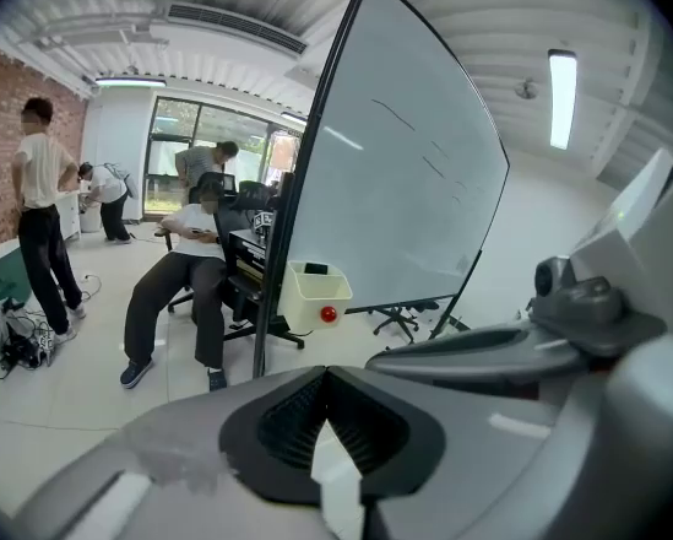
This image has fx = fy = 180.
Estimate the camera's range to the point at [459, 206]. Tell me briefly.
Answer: 65.7 centimetres.
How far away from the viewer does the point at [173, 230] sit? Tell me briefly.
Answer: 103.8 centimetres.
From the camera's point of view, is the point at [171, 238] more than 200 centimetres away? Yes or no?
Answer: No
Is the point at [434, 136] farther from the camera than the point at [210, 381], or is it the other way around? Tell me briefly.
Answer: I think the point at [210, 381].
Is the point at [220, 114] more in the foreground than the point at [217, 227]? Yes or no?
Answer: No
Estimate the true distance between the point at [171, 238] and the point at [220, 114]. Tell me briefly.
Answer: Roughly 313.8 centimetres.
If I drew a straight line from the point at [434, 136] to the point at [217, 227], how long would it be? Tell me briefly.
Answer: Close to 106.8 centimetres.
